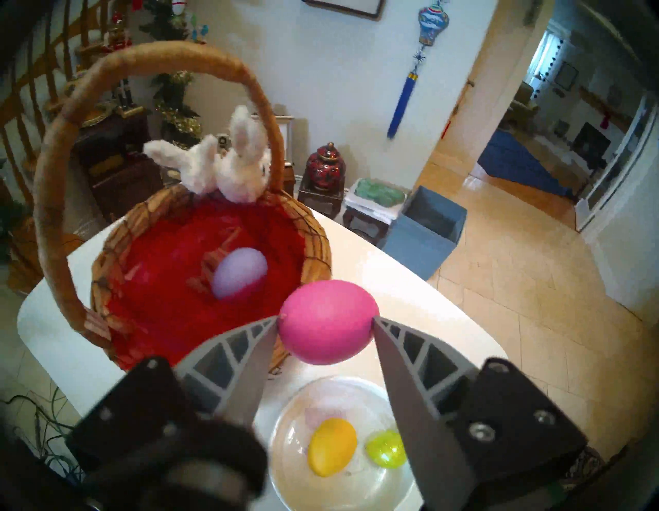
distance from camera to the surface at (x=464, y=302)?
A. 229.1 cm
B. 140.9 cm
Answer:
B
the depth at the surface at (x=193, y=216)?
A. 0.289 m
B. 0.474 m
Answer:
A
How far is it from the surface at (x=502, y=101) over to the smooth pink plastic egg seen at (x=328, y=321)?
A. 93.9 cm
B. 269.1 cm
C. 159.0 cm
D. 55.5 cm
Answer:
B
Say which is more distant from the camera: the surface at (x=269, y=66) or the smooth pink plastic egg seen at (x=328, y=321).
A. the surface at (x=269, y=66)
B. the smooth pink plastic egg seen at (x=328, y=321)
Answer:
A
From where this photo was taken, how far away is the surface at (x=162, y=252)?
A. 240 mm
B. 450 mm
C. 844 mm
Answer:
A
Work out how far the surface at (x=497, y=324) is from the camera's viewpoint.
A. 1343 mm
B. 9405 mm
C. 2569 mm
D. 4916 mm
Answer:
A
